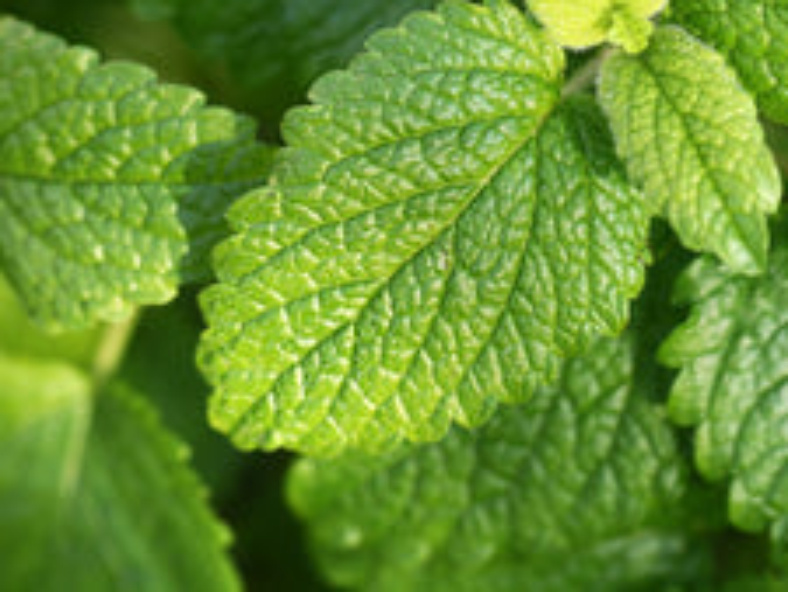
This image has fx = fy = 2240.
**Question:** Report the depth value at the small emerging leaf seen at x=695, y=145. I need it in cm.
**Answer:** 20.0

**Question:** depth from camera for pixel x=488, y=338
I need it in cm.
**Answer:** 20.2

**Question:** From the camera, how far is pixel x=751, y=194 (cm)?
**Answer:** 19.5

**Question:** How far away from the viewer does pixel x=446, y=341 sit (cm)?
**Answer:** 20.2

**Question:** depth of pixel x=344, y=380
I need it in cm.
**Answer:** 20.2

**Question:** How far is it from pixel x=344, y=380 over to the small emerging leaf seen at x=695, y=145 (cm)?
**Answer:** 3.8

